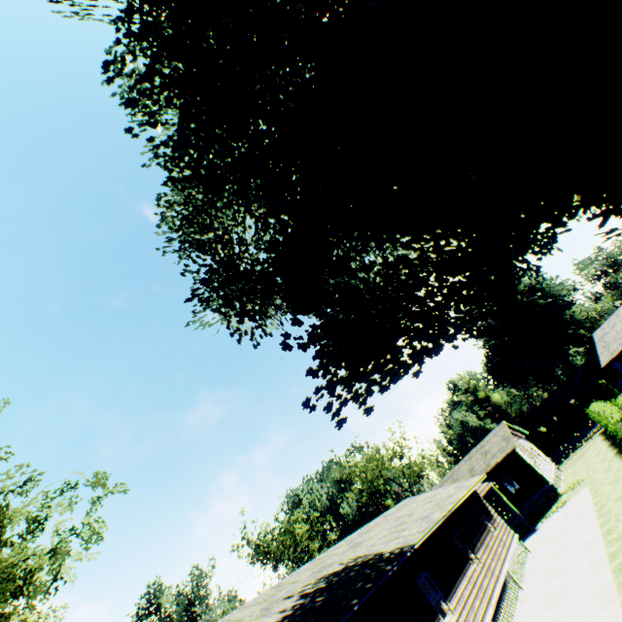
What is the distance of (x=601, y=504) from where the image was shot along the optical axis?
17484 millimetres

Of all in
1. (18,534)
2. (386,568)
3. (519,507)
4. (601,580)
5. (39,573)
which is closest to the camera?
(386,568)

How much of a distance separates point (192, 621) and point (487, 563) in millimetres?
78715

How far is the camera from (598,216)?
25.9 feet

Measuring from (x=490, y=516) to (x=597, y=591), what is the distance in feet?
33.5

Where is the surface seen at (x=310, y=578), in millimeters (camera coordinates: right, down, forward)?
(-20, 10849, 12602)

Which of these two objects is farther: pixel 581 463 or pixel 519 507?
pixel 581 463

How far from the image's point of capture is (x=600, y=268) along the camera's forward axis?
257 feet

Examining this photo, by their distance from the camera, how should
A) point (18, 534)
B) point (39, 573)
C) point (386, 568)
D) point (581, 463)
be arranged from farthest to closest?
1. point (581, 463)
2. point (39, 573)
3. point (18, 534)
4. point (386, 568)

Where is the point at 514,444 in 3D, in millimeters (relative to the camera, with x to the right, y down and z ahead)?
(18004, 11816, 27500)

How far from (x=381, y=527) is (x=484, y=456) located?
1880cm

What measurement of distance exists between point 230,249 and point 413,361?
838 cm

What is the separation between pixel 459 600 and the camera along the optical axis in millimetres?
12688

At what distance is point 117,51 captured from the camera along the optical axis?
37.7 feet

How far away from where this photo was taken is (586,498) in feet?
66.7

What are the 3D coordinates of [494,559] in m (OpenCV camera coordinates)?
(9.80, 13.29, 16.64)

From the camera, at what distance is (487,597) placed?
13.9 m

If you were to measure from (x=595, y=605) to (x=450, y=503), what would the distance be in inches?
256

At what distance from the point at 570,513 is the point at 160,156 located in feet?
99.8

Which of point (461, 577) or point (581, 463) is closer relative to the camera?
point (461, 577)

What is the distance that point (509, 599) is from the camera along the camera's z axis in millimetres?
14852

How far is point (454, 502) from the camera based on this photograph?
54.0 ft
